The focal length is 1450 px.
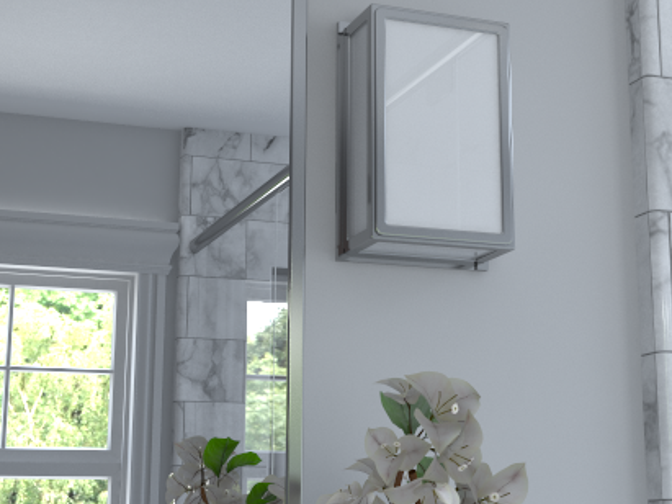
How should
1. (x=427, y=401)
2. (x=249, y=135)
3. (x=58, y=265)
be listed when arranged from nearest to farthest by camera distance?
(x=427, y=401), (x=58, y=265), (x=249, y=135)

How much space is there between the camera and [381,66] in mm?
1496

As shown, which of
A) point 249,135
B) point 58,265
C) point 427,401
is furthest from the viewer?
point 249,135

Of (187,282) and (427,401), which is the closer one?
(427,401)

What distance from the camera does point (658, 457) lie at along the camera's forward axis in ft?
5.22

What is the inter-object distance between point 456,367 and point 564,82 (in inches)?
14.5

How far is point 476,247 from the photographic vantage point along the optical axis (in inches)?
59.2

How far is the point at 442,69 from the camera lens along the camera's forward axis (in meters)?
1.52

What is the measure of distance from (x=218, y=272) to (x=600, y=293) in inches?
17.9

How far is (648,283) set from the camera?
1634 millimetres

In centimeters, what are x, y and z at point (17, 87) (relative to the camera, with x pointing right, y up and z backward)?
(-31, 16, -143)

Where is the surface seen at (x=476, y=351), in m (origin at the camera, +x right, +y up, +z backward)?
(0.15, -0.11, -1.57)

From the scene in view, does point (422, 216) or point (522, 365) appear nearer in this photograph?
point (422, 216)

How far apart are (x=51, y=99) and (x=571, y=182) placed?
593 mm

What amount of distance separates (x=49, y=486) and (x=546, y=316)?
0.57 m

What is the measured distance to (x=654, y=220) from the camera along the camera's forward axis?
1.64 meters

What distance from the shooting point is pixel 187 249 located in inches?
57.4

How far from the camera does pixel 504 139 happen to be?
1.53 m

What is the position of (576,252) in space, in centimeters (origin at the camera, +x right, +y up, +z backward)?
(27, 0, -164)

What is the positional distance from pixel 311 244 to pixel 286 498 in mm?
265

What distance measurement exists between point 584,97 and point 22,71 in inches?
25.4

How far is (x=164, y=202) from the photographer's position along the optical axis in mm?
1458

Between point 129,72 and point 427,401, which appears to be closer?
point 427,401
